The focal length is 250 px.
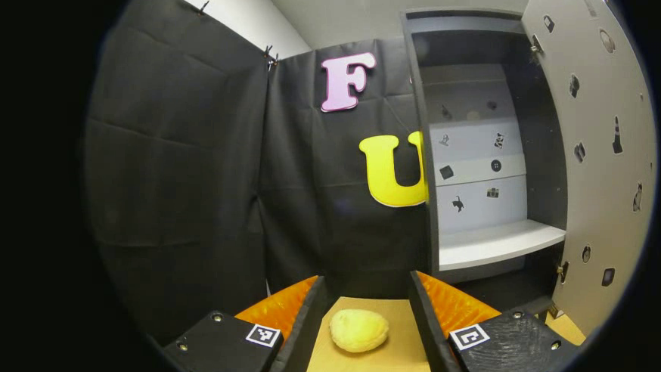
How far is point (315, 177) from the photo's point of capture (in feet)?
3.710

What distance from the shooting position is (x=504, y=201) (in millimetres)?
632

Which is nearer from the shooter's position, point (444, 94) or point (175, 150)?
point (444, 94)

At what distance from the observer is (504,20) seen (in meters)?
0.358

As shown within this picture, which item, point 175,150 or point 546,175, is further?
point 175,150

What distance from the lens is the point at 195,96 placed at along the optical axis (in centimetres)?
98.6

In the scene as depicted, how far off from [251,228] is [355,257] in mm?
556

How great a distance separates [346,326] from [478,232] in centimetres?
52.2

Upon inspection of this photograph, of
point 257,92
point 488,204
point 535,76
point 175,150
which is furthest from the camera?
point 257,92

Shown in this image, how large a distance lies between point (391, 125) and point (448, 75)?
1.270 ft

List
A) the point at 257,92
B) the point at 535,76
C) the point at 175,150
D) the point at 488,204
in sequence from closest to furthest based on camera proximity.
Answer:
1. the point at 535,76
2. the point at 488,204
3. the point at 175,150
4. the point at 257,92

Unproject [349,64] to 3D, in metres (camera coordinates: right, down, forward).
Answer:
(0.082, -0.752, 1.161)

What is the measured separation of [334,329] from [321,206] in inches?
24.42

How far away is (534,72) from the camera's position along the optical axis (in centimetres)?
41.8

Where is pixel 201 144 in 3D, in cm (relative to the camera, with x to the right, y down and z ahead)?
(-62.5, -19.9, 101.6)

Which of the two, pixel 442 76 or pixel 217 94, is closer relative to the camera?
pixel 442 76

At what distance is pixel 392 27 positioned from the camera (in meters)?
2.396

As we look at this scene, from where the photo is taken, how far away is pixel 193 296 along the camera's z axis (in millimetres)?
813

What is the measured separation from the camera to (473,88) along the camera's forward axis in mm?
643

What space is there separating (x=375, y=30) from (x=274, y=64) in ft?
6.585

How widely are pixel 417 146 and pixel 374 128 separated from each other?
0.220m

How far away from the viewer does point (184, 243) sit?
0.855 meters

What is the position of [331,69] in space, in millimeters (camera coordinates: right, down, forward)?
(-14, -733, 1204)
